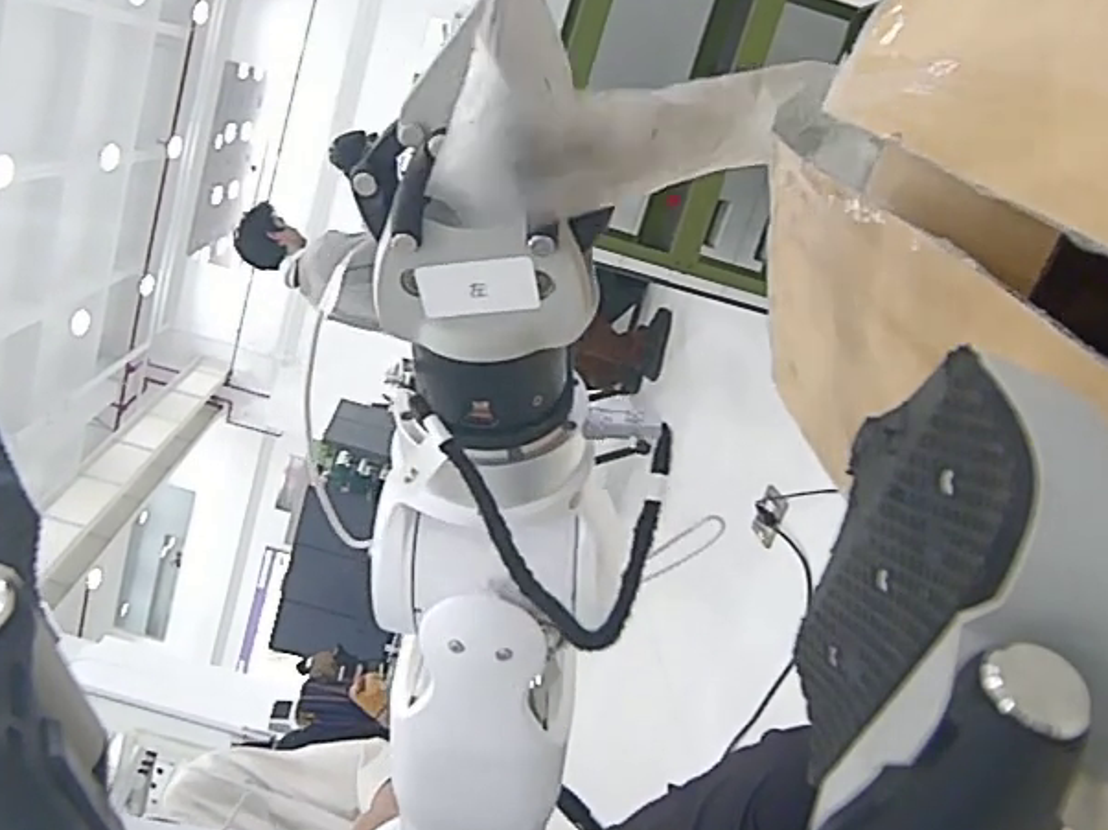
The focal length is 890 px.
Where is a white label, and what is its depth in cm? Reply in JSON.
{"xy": [479, 288], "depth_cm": 29.0}
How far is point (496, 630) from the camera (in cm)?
34.8
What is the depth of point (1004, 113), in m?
0.250
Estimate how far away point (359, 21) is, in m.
6.191
